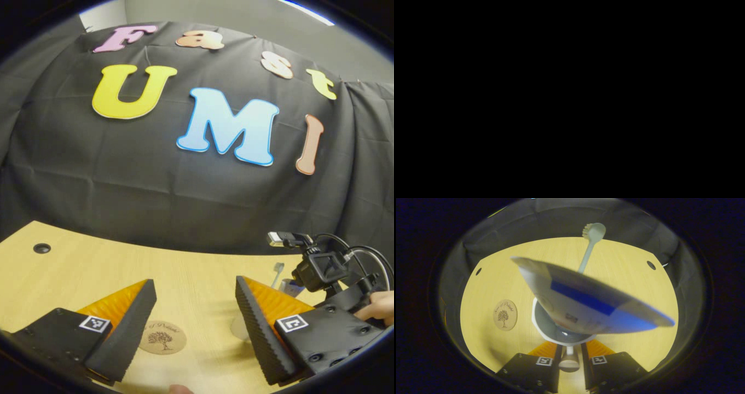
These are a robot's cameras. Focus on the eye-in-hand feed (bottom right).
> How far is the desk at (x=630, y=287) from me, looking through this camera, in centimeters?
19.3
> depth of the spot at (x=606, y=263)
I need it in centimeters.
22.4
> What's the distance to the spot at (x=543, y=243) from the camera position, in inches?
10.8
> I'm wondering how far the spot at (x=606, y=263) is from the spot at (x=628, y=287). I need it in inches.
4.0
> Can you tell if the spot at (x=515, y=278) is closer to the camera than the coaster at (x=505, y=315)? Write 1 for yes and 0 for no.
0
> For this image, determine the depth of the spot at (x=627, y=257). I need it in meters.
0.235
